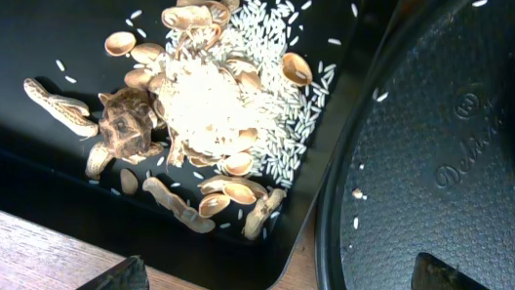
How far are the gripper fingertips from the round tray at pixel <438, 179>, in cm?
13.2

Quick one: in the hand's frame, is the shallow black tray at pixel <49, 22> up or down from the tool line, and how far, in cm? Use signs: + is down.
-6.4

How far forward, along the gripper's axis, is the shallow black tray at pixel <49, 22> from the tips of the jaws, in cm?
12.7

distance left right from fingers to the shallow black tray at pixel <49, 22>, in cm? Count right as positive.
-13.4

